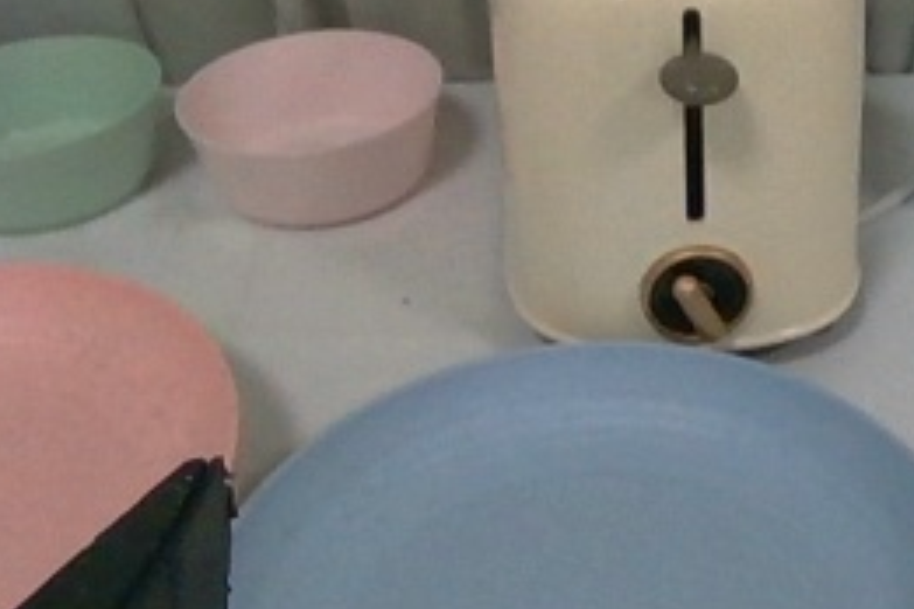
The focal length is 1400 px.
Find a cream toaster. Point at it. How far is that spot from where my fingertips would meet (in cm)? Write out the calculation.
Where the fingertips would meet: at (737, 470), depth ~ 10.0 cm
Cream toaster: at (677, 43), depth ~ 44.9 cm
Ahead = object depth - fingertip depth = 44.9 - 10.0 = 34.9 cm
Right of the fingertips ~ 0.8 cm
Down from the fingertips ~ -5.9 cm
Distance = sqrt(ahead**2 + right**2 + down**2) = sqrt(34.9**2 + 0.8**2 + (-5.9)**2) = 35.4 cm
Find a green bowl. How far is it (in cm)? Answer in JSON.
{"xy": [33, 166], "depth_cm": 59.7}
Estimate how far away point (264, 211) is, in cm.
61.2
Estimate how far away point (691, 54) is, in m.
0.444
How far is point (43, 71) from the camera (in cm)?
68.4
